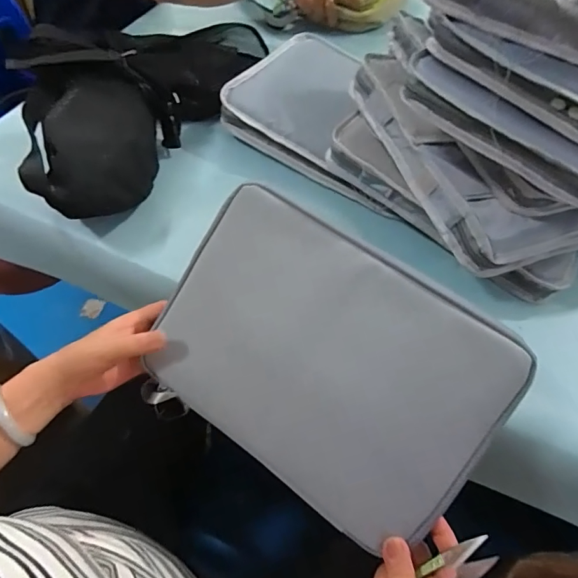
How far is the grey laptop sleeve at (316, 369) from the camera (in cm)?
38.1
